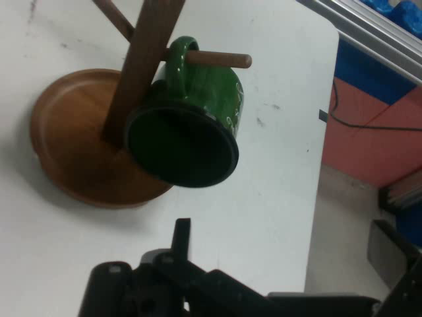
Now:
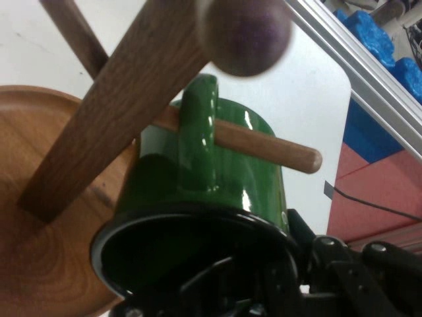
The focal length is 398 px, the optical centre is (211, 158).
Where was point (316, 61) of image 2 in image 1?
[303, 19]
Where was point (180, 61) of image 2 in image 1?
[166, 19]
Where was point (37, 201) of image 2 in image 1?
[112, 130]
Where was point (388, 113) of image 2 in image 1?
[390, 54]
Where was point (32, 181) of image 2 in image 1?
[108, 116]
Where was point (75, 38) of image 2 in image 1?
[118, 22]
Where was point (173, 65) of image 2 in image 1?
[163, 22]
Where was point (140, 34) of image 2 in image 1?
[146, 10]
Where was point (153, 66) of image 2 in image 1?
[155, 25]
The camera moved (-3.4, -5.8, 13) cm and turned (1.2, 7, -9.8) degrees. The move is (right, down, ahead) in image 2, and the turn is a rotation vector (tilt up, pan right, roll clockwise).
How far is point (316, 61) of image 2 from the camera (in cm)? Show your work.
In image 1: (303, 19)
Lens distortion: small
With the camera's turn undone = (303, 19) rotated by (-1.2, -7, 9.8) degrees = (273, 44)
Disparity in x = 273 - 316 = -43 px
Pixels from centre = 273 - 211 = 62 px
Depth = (focal length * move right - pixels from centre * move ahead) / disparity = (398 * (-3.4) - 62 * 13) / (-43) = (-1353.2 - 806) / (-43) = -2159.2 / (-43) = 50.2 cm
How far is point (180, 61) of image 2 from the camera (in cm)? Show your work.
In image 1: (166, 19)
Lens distortion: small
With the camera's turn undone = (166, 19) rotated by (-1.2, -7, 9.8) degrees = (141, 16)
Disparity in y = 16 - 61 = -45 px
Pixels from centre = 16 - 158 = -142 px
Depth = (focal length * move down - pixels from centre * move ahead) / disparity = (398 * (-5.8) - (-142) * 13) / (-45) = (-2308.4 - (-1846)) / (-45) = -462.4 / (-45) = 10.3 cm
